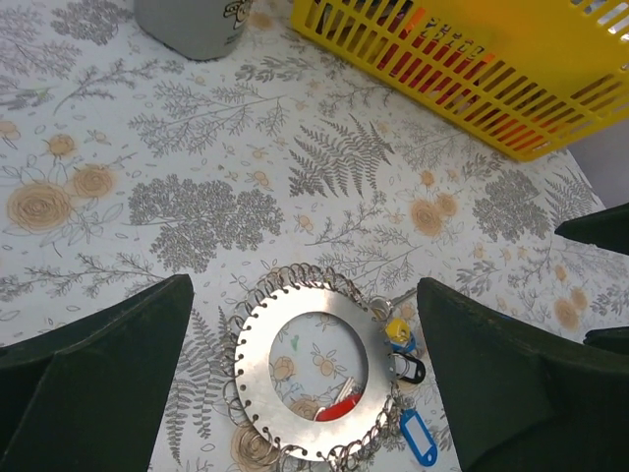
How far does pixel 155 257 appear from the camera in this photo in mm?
301

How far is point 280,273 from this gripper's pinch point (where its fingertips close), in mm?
189

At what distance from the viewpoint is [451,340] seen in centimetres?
11.5

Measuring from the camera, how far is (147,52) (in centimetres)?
37.2

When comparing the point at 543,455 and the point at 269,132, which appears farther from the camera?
the point at 269,132

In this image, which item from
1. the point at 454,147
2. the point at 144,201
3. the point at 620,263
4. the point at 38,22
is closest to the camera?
the point at 144,201

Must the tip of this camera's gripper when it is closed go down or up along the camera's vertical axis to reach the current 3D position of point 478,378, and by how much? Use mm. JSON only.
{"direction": "down", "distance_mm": 17}

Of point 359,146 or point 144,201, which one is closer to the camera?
point 144,201

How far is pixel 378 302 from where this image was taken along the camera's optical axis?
35.3cm

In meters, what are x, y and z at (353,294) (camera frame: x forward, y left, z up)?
(0.350, -0.042, -0.050)

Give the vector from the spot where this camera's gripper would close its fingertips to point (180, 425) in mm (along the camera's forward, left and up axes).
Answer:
(115, 86, -110)

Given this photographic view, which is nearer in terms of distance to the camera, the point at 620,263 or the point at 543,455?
the point at 543,455

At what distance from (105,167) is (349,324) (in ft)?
0.794

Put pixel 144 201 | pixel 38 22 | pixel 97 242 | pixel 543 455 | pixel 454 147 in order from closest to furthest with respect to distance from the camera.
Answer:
pixel 543 455
pixel 97 242
pixel 144 201
pixel 38 22
pixel 454 147

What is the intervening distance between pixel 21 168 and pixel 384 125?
369mm

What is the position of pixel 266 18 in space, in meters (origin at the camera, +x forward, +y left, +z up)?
(0.457, 0.048, 0.264)

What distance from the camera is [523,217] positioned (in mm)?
508

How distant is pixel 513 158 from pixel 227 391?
49.9cm

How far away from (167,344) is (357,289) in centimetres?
25.0

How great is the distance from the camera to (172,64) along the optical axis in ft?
1.238

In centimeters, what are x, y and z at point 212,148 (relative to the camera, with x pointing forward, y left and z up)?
(35.9, 8.8, 8.4)

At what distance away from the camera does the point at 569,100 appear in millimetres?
434

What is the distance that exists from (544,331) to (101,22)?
1.432ft

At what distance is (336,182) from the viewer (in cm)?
40.3

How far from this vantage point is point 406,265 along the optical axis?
398 millimetres

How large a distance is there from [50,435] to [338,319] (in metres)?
0.286

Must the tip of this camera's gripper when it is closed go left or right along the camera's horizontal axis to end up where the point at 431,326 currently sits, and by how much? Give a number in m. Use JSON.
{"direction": "right", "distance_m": 0.045}
